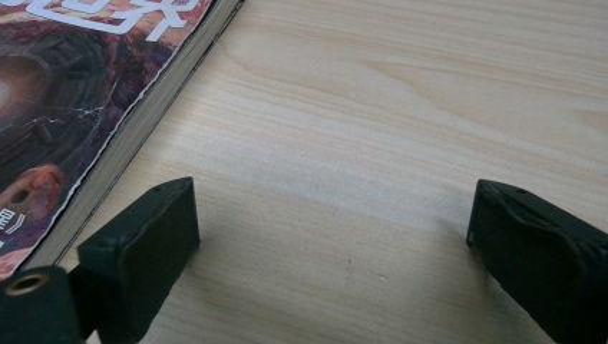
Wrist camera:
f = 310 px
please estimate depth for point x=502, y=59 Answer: 13.7 centimetres or so.
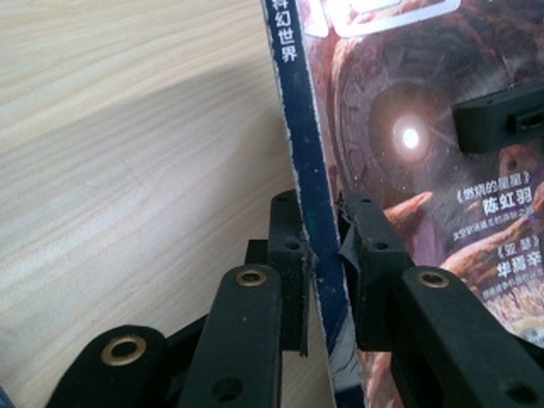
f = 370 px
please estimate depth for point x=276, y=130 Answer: 25.6 centimetres or so.
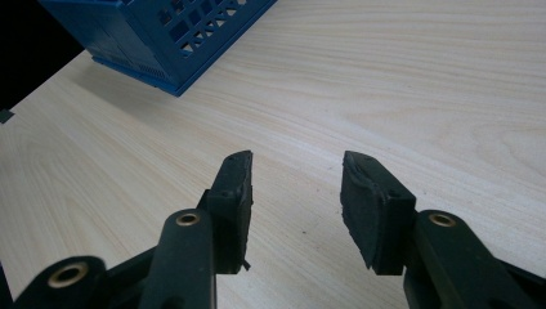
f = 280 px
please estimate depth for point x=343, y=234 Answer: 15.1 centimetres or so.
